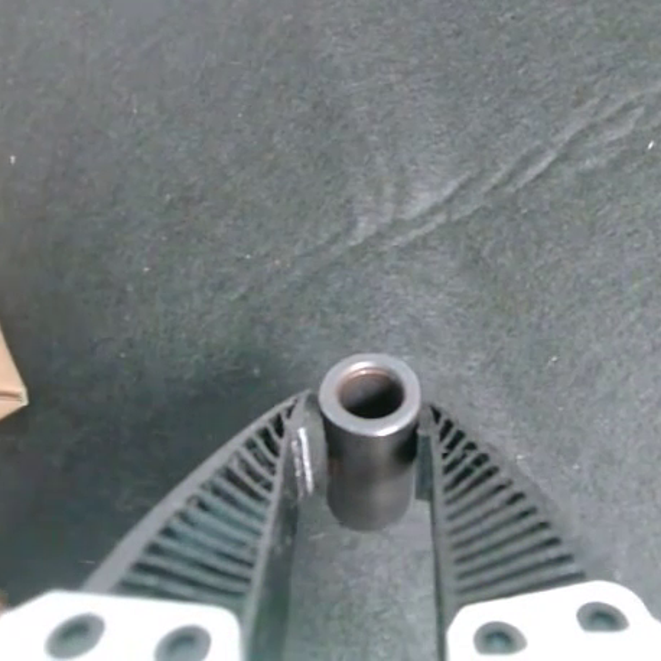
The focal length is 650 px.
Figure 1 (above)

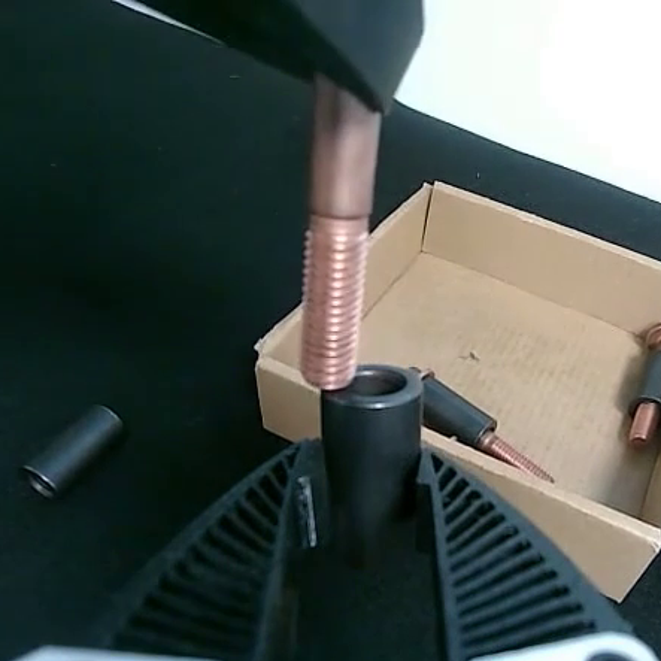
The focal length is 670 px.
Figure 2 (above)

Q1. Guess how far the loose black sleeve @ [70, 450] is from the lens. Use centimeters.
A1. 24.8

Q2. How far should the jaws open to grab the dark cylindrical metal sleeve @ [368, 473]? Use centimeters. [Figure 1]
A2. 1.7

